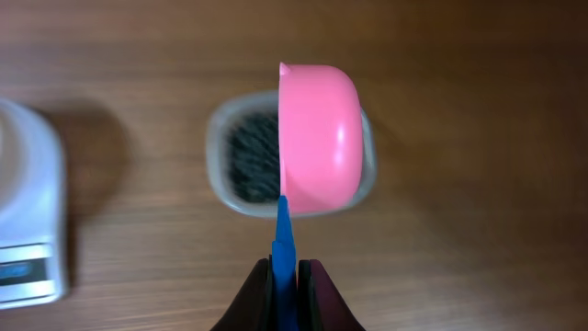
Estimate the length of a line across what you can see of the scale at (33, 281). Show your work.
Real size ≈ 20.2 cm
Opposite edges: (33, 111), (33, 304)
Size in the image = 304 - 111 = 193 px
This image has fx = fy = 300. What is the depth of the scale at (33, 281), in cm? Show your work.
Distance = focal length × real size / size in the image = 300 × 20.2 / 193 = 31.4 cm
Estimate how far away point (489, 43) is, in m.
0.417
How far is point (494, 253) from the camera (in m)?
0.375
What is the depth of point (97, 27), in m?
0.364
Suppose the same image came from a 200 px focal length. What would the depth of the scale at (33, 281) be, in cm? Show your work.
Distance = focal length × real size / size in the image = 200 × 20.2 / 193 = 20.9 cm
